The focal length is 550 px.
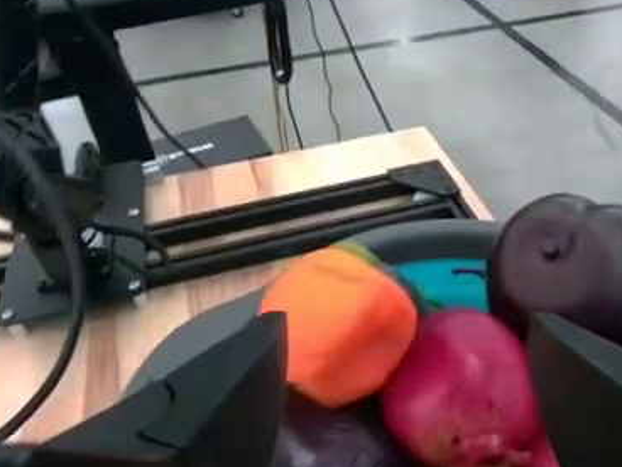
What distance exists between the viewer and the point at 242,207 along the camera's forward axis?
1.918 feet

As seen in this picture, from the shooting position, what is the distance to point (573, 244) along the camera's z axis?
15.5 centimetres

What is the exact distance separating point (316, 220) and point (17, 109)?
0.276m

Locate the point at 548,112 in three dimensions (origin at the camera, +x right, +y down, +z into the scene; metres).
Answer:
(1.053, -0.535, 2.351)

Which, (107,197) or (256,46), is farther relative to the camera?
(256,46)

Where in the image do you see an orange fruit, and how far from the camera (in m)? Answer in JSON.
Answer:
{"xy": [340, 340], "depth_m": 0.130}

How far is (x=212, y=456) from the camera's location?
0.224 feet

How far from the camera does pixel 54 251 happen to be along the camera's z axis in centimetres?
49.4

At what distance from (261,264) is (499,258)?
1.280 feet

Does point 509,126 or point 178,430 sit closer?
point 178,430

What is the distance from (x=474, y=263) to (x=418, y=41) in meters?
2.989

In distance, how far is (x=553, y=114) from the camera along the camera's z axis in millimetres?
2336

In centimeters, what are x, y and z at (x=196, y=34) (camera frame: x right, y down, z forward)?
(-63.9, -112.5, 318.7)

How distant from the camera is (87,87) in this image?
30.85 inches

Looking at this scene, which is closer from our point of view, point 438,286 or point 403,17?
point 438,286

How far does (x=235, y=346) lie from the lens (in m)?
0.088

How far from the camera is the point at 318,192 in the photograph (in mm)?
593

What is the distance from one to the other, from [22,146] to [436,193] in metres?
0.372
